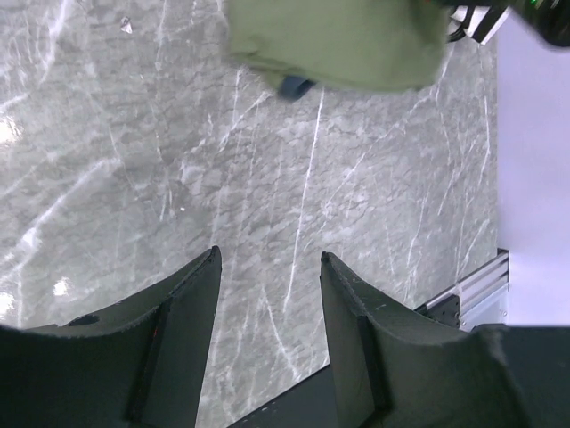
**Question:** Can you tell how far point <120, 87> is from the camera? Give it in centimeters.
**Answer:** 28.8 centimeters

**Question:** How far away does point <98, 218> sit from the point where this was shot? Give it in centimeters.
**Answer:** 29.2 centimeters

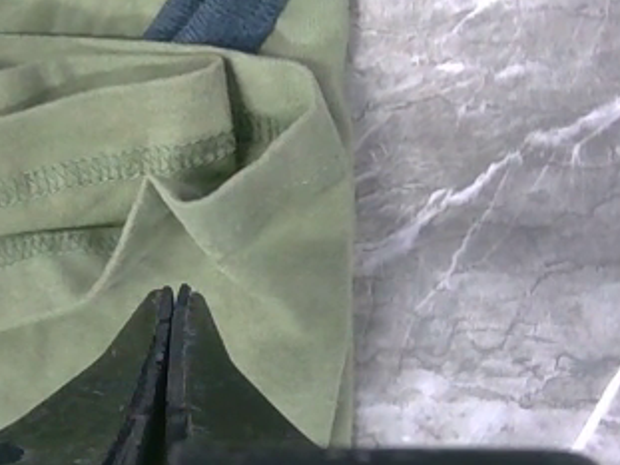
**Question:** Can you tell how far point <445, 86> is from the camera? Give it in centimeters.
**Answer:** 18.1 centimeters

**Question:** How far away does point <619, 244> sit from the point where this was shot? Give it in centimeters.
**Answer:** 18.6 centimeters

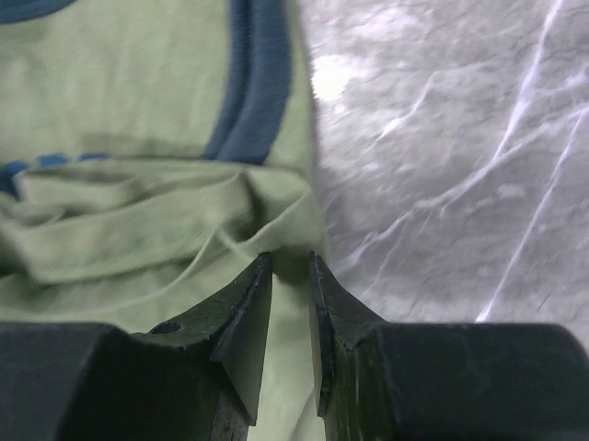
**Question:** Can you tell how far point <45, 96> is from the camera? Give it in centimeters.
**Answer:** 16.9 centimeters

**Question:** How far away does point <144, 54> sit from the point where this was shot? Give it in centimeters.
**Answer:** 15.0 centimeters

